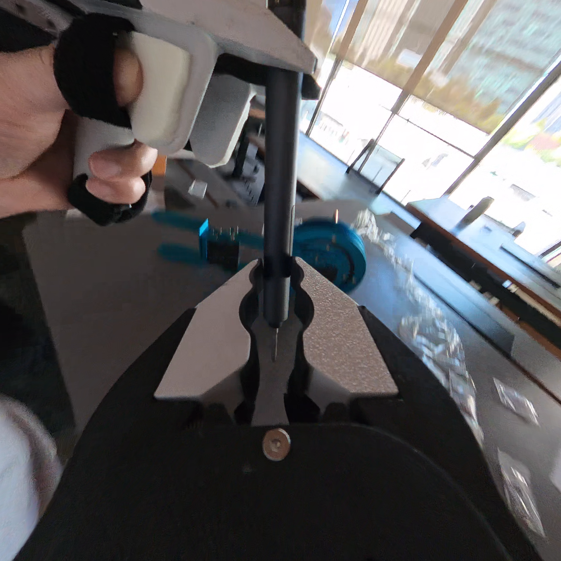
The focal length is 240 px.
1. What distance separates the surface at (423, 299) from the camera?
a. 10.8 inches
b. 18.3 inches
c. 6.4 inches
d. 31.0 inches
b. 18.3 inches
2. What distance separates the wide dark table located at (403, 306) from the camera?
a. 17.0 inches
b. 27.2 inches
a. 17.0 inches
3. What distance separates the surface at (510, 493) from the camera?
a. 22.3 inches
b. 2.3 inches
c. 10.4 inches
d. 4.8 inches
c. 10.4 inches
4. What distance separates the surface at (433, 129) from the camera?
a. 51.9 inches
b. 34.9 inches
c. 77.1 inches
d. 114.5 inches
d. 114.5 inches
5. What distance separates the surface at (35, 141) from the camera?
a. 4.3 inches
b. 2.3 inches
a. 4.3 inches
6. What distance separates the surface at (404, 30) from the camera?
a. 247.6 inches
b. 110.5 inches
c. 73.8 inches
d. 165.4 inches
b. 110.5 inches
